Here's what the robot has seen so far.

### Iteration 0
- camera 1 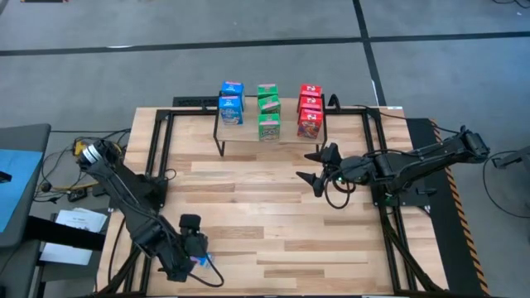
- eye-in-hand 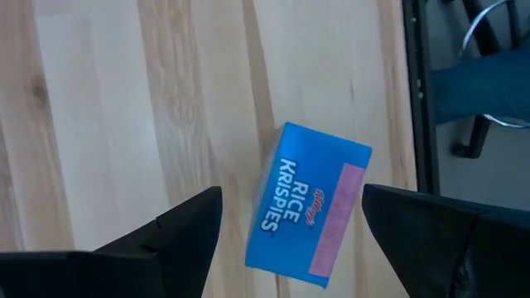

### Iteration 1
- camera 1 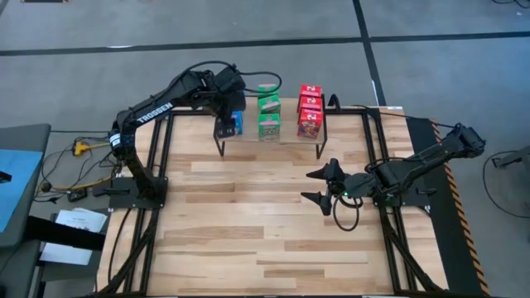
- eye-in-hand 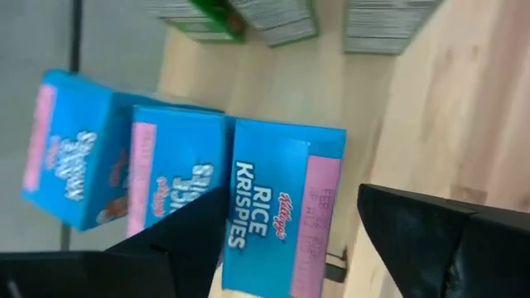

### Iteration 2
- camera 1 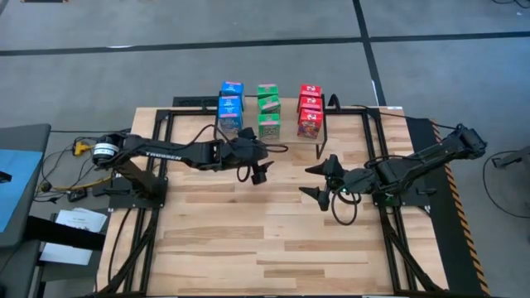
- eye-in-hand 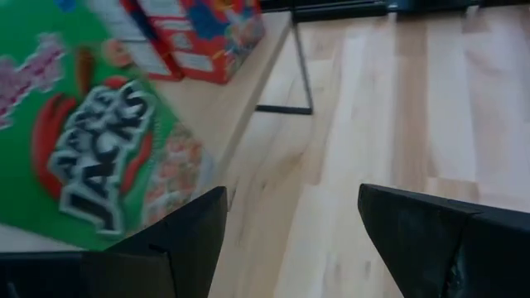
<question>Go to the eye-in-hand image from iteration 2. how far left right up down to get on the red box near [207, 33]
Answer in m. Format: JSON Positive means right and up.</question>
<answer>{"right_m": -0.054, "up_m": 0.070}</answer>
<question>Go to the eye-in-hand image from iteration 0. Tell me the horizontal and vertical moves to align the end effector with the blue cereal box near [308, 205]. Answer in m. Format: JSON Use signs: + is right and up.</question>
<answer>{"right_m": 0.010, "up_m": -0.014}</answer>
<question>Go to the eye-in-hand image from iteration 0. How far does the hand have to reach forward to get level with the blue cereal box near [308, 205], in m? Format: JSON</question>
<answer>{"answer_m": 0.017}</answer>
